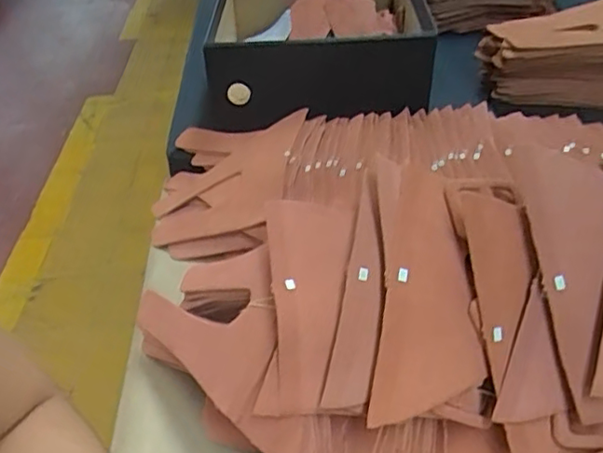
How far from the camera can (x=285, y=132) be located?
0.660 m

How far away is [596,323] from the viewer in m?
0.359

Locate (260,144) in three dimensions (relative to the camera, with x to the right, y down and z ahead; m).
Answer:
(-0.045, -0.088, 0.664)

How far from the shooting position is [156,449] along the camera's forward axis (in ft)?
1.489

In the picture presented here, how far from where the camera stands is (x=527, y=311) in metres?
0.367

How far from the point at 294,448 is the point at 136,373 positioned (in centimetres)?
18.7

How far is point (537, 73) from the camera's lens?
2.348 ft

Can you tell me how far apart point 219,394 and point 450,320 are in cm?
16.0

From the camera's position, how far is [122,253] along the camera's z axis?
179.4 cm

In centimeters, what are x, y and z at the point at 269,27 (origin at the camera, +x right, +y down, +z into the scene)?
(-4.9, -30.1, 93.6)

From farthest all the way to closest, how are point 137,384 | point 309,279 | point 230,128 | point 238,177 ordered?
point 230,128 > point 238,177 > point 137,384 > point 309,279

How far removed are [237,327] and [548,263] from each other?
205mm

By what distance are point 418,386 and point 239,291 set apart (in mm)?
159

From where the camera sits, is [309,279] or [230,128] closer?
[309,279]

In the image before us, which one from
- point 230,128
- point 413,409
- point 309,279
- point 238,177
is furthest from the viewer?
point 230,128

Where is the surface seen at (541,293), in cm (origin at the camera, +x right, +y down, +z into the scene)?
(13.7, 3.8, 36.1)

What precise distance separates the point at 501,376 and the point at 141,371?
11.13 inches

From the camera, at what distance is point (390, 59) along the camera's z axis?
646 millimetres

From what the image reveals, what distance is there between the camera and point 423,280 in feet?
1.208

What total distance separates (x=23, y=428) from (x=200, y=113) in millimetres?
463

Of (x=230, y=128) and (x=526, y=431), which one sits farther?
(x=230, y=128)

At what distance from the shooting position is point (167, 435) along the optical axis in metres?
0.457

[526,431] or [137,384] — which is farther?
[137,384]
